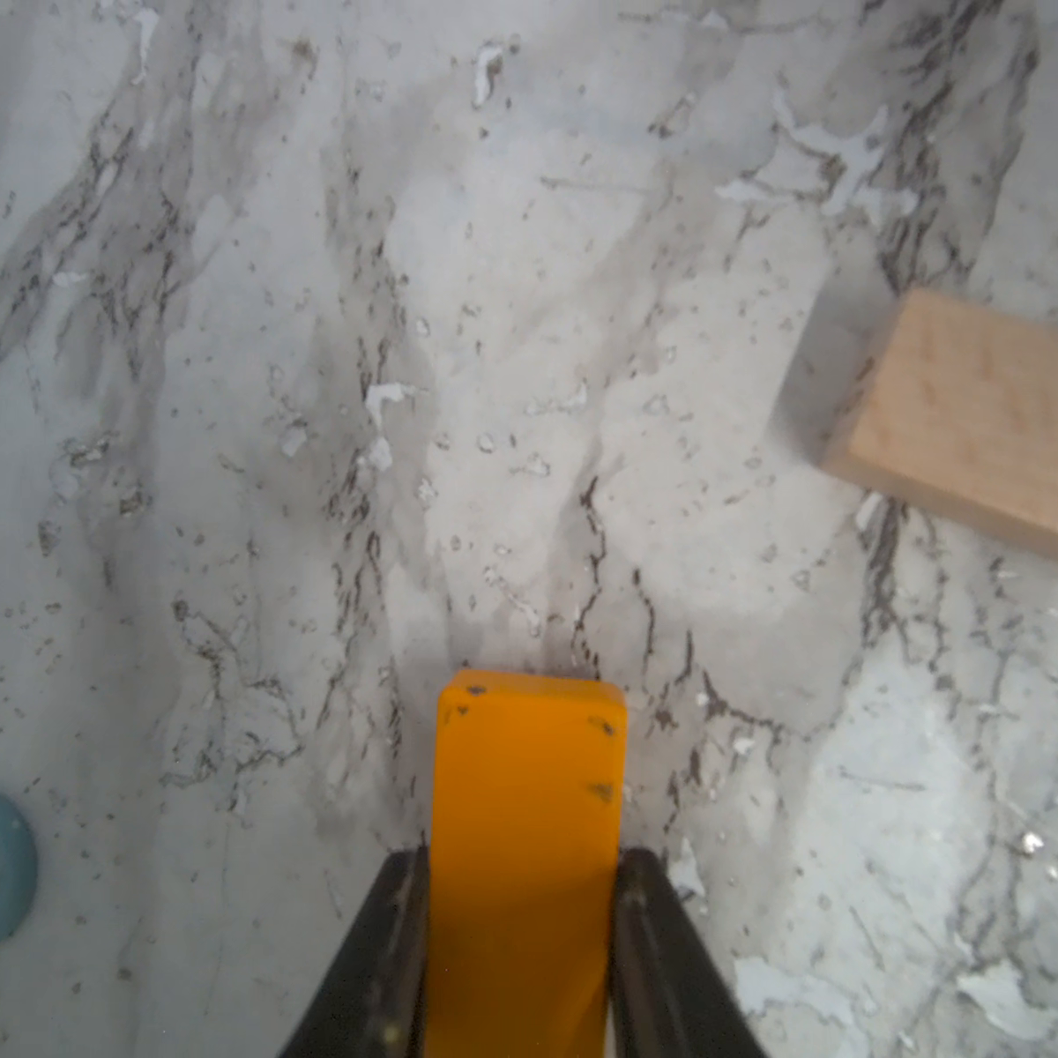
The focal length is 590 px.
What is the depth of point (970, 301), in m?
0.100
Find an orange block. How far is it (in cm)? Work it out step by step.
Pixel: (532, 736)
Opposite edges: (431, 862), (614, 874)
Apparent span = √((614 - 431)² + (874 - 862)²) = 183 px
Real span ≈ 2.5 cm
Depth = focal length × real span / apparent span = 590 × 2.5 / 183 = 8.1 cm
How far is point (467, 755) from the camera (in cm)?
8.1
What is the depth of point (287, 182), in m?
0.123
